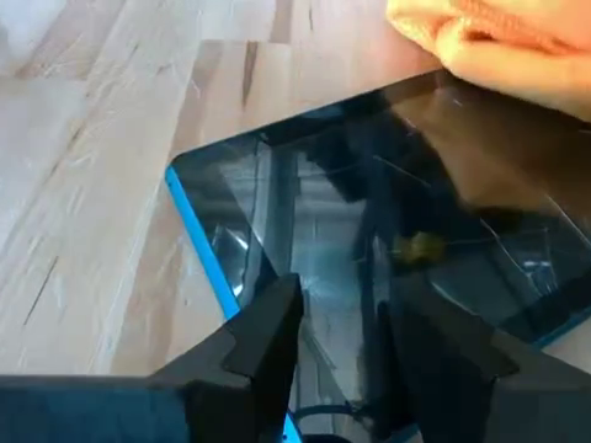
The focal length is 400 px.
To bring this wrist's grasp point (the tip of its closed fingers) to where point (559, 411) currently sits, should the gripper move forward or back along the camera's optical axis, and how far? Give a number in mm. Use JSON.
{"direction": "back", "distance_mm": 66}

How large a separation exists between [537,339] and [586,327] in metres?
0.019

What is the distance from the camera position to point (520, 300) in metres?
0.119

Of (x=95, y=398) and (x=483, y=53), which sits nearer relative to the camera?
(x=95, y=398)

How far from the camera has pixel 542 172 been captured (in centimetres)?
15.9

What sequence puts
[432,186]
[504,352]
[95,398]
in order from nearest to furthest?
[95,398] < [504,352] < [432,186]

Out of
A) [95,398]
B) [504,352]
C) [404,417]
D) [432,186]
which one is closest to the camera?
[95,398]

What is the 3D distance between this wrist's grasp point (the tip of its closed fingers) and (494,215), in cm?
7.2

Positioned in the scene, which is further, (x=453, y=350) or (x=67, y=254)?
(x=67, y=254)

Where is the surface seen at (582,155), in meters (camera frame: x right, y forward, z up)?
(0.123, 0.166, 0.028)

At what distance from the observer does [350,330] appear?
115 mm

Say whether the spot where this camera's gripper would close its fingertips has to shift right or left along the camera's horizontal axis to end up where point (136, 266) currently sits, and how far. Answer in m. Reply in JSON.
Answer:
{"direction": "left", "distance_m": 0.061}

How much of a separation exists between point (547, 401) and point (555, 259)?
10.2 cm

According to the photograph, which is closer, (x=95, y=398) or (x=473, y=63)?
(x=95, y=398)

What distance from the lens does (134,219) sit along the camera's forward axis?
12.8 centimetres

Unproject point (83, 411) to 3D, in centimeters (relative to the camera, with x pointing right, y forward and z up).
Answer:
(-1.9, 3.6, -1.7)

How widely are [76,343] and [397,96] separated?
0.153m

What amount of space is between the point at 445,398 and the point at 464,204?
9.1 centimetres

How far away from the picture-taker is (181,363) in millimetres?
62

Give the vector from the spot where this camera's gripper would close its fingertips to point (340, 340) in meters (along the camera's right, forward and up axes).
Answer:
(0.000, 0.005, -0.014)

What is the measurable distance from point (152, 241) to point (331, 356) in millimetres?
65

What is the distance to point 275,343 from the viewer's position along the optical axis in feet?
0.232

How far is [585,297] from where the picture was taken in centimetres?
12.0

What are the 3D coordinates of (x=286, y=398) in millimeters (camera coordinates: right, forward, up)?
(-2, 86, -38)

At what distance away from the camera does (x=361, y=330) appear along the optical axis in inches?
4.51

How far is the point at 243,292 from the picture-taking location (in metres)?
0.113

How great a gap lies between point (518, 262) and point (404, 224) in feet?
0.126
